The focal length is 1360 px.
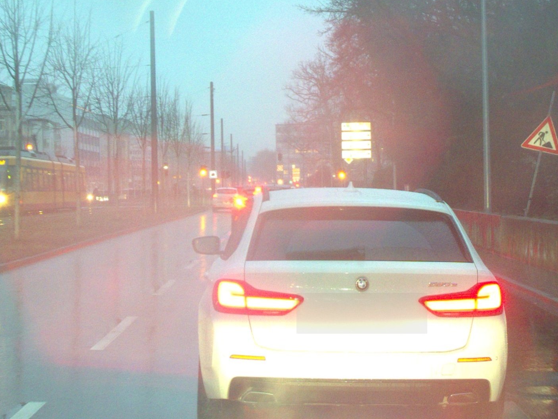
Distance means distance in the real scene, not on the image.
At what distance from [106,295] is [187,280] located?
1.42ft

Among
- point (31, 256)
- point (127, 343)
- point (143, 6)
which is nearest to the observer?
point (127, 343)

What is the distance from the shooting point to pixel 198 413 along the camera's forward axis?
7.03m

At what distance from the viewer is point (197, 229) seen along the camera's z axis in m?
7.16

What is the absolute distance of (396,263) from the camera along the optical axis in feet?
23.4

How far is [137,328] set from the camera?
7059 mm

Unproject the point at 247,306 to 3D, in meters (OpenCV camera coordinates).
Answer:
(-0.17, 0.51, 7.16)

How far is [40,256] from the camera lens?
85.4ft

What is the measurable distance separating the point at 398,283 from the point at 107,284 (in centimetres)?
152

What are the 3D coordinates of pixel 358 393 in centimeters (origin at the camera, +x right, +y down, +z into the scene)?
(41, 94, 703)

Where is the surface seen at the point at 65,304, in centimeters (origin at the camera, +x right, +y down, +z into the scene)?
(-109, 48, 695)

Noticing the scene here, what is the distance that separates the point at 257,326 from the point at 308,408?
0.50m

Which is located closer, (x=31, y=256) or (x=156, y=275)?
(x=156, y=275)

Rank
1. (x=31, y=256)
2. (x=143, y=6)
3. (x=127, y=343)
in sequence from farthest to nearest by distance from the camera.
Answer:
(x=31, y=256) > (x=143, y=6) > (x=127, y=343)

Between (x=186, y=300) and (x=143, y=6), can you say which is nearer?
(x=186, y=300)

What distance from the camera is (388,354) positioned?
7.10 meters

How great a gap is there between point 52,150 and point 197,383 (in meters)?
10.2

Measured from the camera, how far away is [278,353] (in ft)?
23.3

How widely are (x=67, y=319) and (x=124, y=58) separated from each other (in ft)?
33.9

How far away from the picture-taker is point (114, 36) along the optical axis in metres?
16.9

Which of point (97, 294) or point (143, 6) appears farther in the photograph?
point (143, 6)

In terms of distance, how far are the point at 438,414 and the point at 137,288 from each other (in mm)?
1699

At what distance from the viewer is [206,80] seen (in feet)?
55.2
